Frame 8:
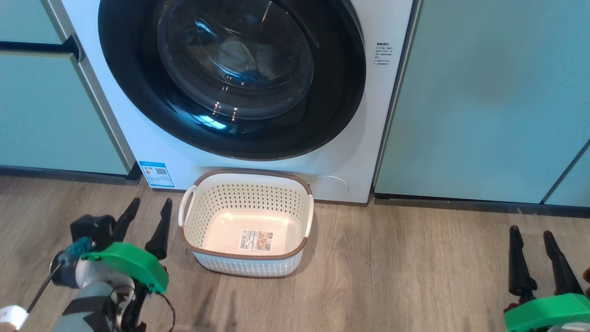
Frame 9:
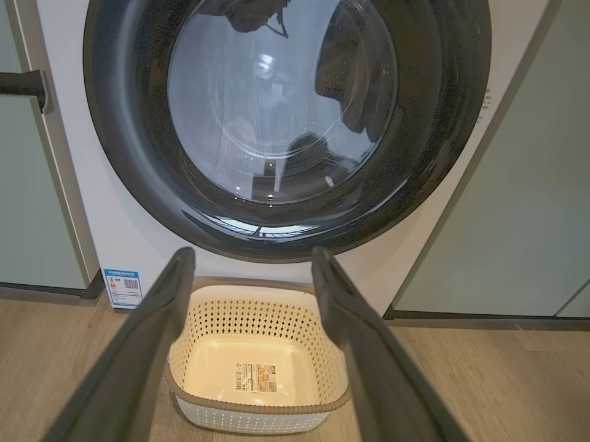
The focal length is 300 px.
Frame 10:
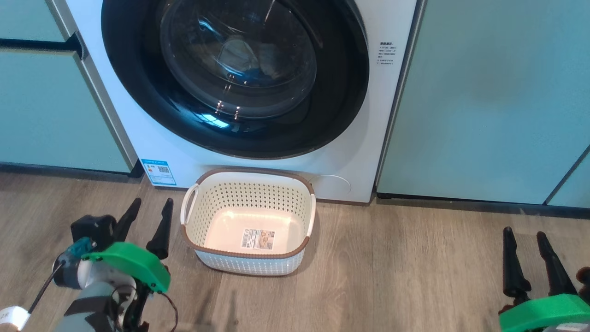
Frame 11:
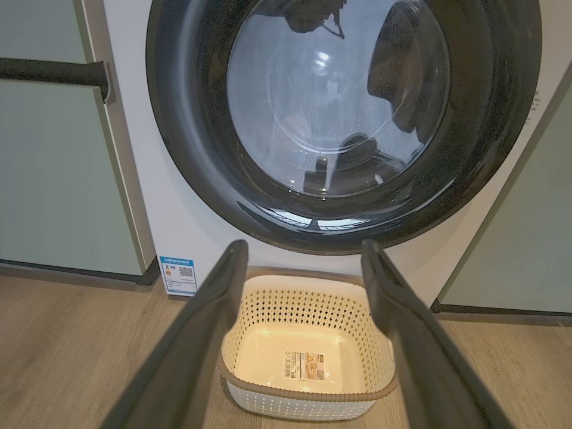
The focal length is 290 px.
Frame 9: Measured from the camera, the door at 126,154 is 36.9 cm away.
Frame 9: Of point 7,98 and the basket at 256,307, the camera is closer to point 7,98.
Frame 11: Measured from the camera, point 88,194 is 51.3 cm away.
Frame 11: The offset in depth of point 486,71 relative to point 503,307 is -29.9 cm.
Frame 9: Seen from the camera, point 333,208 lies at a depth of 46.4 cm.
